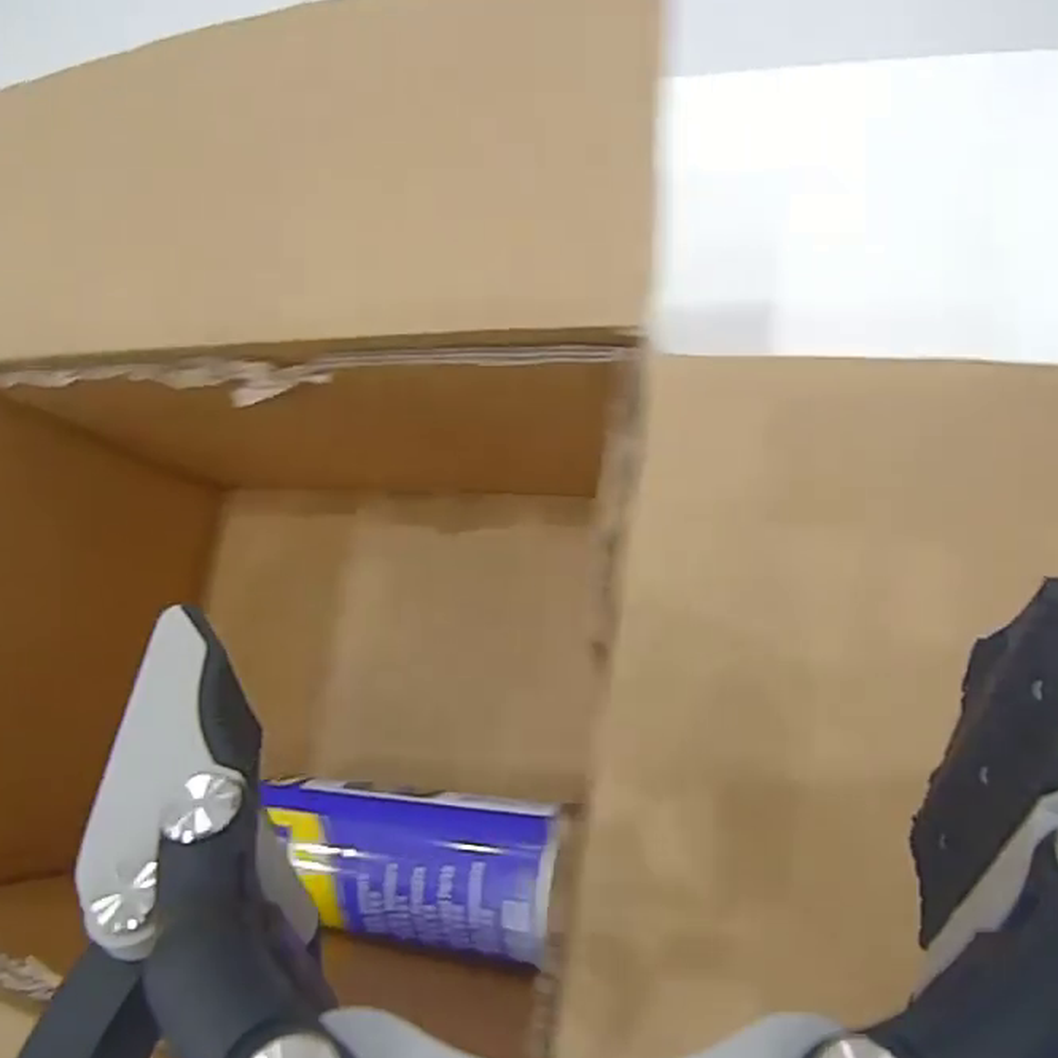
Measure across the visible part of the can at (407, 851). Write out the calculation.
Physical span ≈ 5.9 cm
Edges: (394, 943), (416, 795)
Apparent span = √((416 − 394)² + (943 − 795)²) = 150 px
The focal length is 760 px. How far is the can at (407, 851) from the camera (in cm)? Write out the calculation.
Distance = focal length × physical span / apparent span = 760 × 5.9 / 150 = 29.9 cm
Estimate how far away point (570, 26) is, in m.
0.233
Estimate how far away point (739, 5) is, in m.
1.230
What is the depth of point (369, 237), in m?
0.252
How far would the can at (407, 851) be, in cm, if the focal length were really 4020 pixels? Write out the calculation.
Distance = focal length × physical span / apparent span = 4020 × 5.9 / 150 = 158.1 cm
